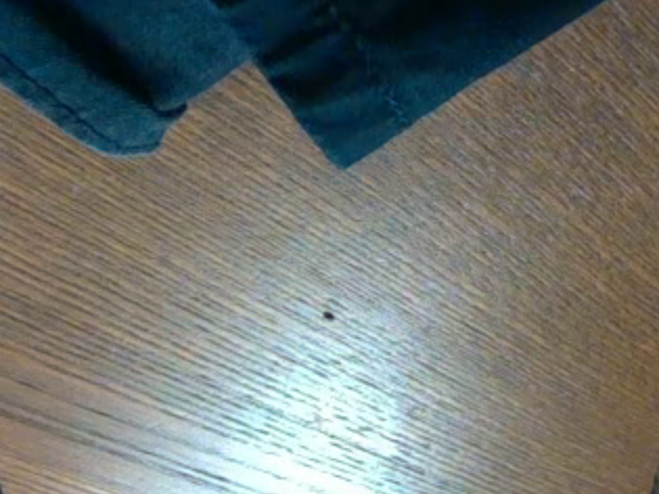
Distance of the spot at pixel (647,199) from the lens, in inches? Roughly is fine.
6 in

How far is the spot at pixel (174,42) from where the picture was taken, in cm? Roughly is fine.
10 cm

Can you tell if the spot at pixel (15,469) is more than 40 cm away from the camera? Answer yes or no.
No

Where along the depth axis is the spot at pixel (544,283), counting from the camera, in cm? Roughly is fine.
17 cm

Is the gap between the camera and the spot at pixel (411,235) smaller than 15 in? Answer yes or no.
Yes

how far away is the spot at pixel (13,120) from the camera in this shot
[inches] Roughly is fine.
5 in

